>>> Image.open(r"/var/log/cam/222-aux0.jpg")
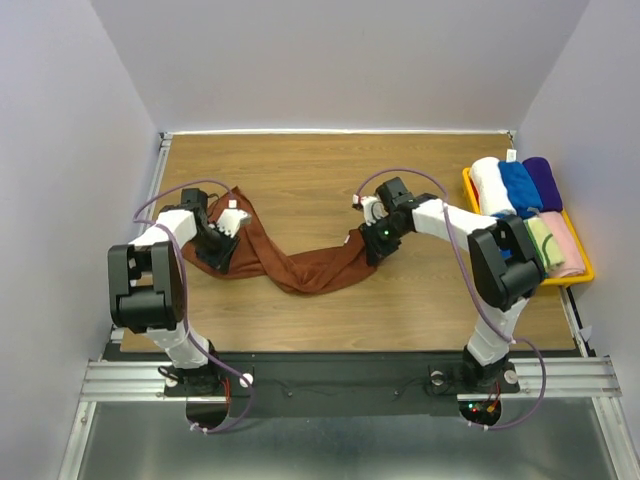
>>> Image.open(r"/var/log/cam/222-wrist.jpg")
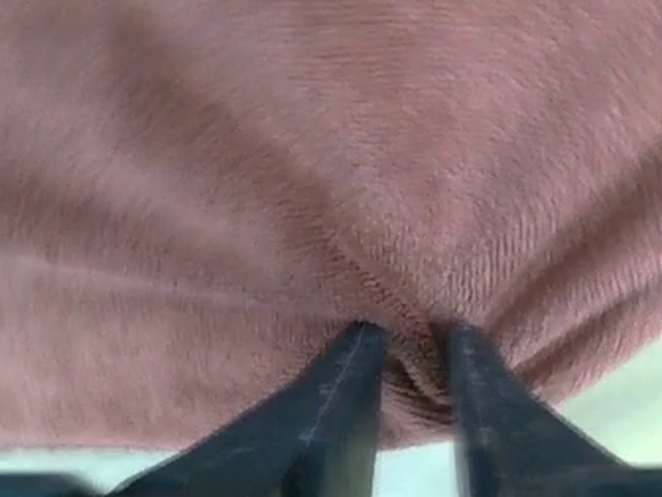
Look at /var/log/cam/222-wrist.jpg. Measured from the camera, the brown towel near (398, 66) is 13 centimetres away.
